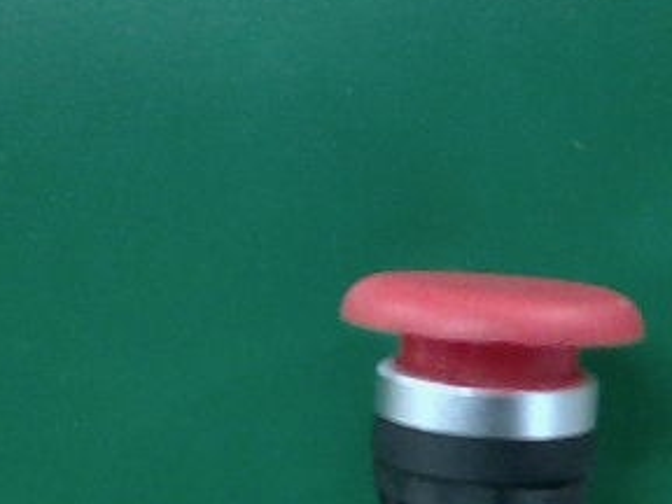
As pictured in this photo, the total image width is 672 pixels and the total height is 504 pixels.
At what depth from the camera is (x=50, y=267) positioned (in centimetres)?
17.3

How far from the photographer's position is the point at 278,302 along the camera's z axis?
0.171 metres

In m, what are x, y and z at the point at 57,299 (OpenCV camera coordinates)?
(-0.044, 0.008, 0.173)

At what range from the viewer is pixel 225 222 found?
0.171 metres

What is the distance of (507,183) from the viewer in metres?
0.168

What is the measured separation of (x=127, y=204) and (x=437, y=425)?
0.066 meters

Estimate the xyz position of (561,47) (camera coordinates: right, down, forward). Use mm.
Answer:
(35, -31, 168)

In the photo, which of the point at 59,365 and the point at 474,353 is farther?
the point at 59,365

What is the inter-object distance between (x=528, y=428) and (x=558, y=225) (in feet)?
0.146

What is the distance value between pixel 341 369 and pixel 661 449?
0.052 m

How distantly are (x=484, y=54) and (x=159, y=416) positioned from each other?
76 mm

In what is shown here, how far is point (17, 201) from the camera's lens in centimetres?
17.3

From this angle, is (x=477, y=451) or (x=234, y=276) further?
(x=234, y=276)

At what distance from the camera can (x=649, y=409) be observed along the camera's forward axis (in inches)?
6.56

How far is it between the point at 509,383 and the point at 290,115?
0.060 m

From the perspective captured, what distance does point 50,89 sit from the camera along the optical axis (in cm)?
17.3

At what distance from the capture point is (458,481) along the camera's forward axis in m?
0.134

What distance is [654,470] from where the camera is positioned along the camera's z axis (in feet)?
0.547

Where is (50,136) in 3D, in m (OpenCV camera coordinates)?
(-0.044, -0.018, 0.173)

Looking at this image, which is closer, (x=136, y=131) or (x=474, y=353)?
(x=474, y=353)
